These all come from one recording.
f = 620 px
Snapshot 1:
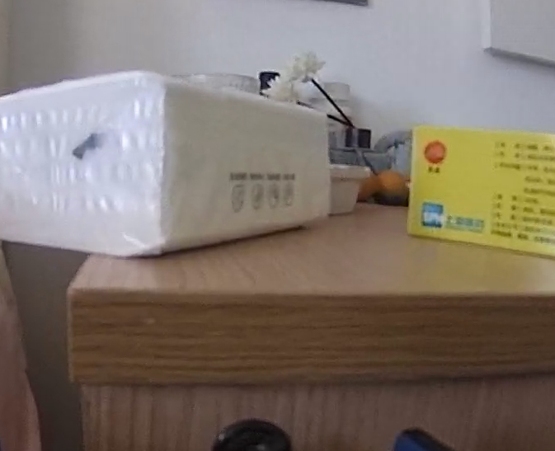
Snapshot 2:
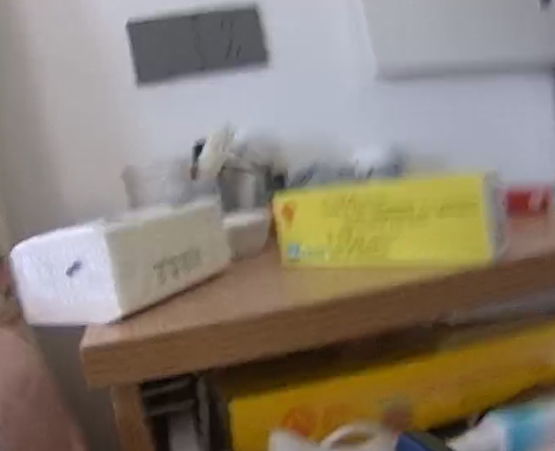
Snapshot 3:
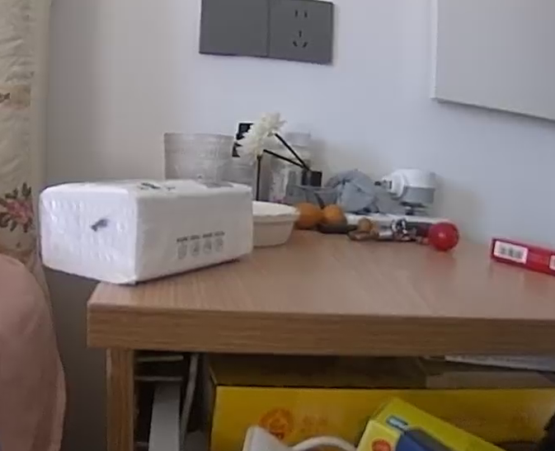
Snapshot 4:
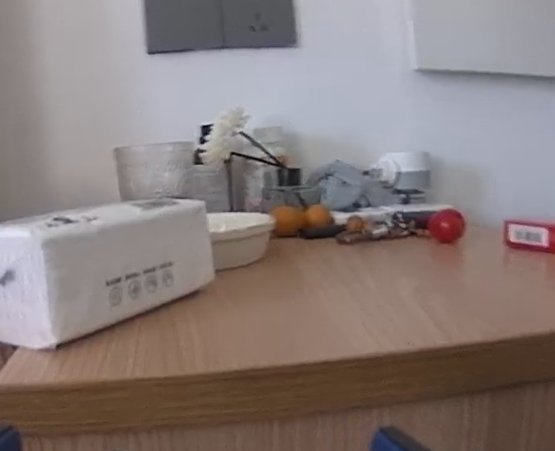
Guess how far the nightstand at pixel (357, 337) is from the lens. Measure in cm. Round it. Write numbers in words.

twenty-seven centimetres

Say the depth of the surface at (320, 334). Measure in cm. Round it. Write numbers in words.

twenty-eight centimetres

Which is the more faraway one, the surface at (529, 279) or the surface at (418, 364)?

the surface at (529, 279)

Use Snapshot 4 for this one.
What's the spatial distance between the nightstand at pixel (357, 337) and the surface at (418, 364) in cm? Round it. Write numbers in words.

three centimetres

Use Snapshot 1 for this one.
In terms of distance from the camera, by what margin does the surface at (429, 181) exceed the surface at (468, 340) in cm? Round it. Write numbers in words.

eleven centimetres

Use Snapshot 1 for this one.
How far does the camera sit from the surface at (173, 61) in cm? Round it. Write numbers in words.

fifty-seven centimetres

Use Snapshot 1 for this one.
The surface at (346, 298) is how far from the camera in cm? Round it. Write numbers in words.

fifteen centimetres

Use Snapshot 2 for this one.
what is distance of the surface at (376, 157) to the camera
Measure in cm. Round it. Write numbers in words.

seventy-five centimetres

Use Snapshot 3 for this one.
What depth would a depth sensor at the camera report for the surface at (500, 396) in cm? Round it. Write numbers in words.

forty centimetres

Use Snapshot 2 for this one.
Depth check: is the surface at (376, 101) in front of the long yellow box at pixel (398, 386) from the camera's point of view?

nope

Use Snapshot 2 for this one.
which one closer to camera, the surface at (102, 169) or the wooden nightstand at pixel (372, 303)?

the wooden nightstand at pixel (372, 303)

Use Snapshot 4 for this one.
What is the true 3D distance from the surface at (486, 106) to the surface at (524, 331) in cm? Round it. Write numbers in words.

fifty-three centimetres

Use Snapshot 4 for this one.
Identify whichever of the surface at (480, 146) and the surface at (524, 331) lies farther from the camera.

the surface at (480, 146)

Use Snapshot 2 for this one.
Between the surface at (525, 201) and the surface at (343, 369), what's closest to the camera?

the surface at (343, 369)

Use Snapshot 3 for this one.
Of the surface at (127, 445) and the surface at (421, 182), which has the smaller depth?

the surface at (127, 445)

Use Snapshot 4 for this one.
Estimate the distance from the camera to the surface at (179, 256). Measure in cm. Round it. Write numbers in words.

thirty-four centimetres

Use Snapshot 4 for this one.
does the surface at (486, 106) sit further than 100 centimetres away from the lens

nope

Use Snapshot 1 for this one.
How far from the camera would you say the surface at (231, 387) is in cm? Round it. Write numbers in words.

sixteen centimetres

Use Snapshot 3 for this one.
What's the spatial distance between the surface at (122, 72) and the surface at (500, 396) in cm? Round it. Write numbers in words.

fifty-six centimetres

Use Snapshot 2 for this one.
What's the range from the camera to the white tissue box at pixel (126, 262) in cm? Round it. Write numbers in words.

thirty-five centimetres

